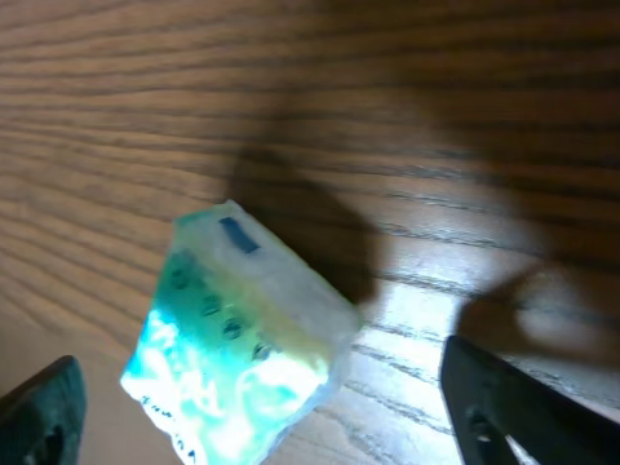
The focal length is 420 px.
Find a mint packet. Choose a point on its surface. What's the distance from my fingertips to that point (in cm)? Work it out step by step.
Where the fingertips would meet: at (250, 384), depth: about 9.5 cm
Mint packet: at (235, 366), depth: about 9.1 cm
Forward = object depth - fingertip depth = 9.1 - 9.5 = -0.4 cm
Right of the fingertips: about -0.3 cm
Down from the fingertips: about -0.5 cm
Total distance = sqrt(forward^2 + right^2 + down^2) = sqrt((-0.4)^2 + (-0.3)^2 + (-0.5)^2) = 0.7 cm
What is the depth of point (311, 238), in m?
0.112
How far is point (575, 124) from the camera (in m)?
0.074
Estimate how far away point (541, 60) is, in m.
0.074
